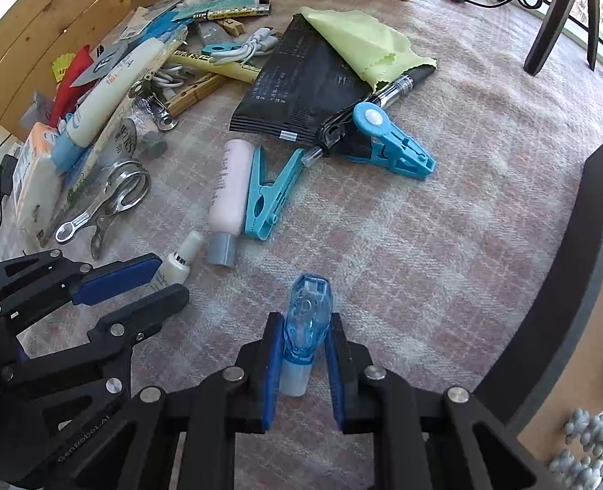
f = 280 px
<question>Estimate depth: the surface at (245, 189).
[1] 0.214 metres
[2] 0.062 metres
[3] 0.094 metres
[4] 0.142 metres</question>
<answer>[4] 0.142 metres</answer>
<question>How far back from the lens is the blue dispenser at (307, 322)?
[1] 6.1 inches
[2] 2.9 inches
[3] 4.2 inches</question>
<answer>[3] 4.2 inches</answer>
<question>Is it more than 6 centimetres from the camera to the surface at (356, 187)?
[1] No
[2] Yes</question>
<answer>[2] Yes</answer>
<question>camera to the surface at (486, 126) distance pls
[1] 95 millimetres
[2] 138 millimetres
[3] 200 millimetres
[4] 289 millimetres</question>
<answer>[2] 138 millimetres</answer>
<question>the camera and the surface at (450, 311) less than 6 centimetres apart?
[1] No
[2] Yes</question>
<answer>[1] No</answer>
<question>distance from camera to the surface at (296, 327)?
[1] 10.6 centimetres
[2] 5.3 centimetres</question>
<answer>[1] 10.6 centimetres</answer>
